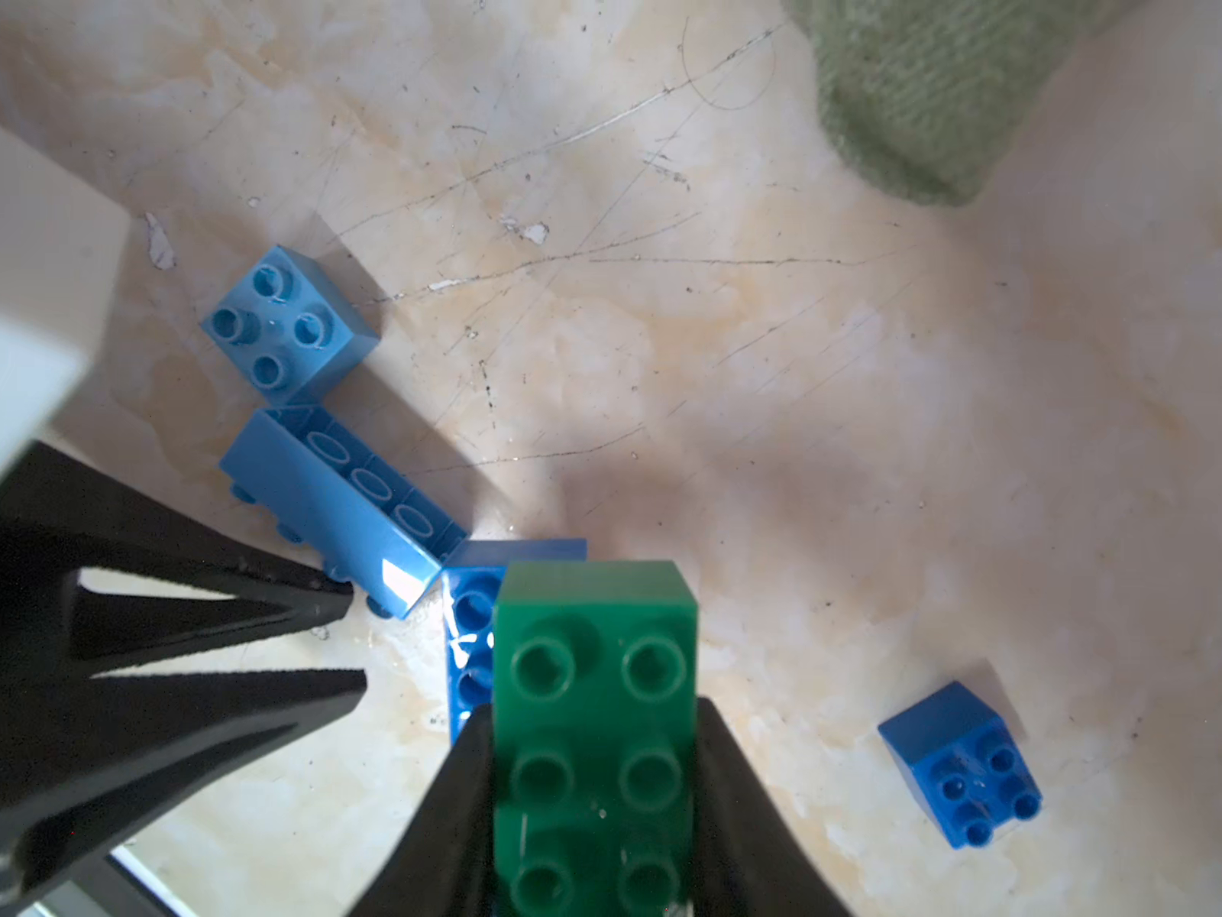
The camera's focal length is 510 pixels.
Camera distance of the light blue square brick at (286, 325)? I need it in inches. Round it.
6
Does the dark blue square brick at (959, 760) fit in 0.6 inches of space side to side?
Nope.
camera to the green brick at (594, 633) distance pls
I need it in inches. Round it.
3
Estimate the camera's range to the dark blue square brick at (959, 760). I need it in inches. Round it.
6
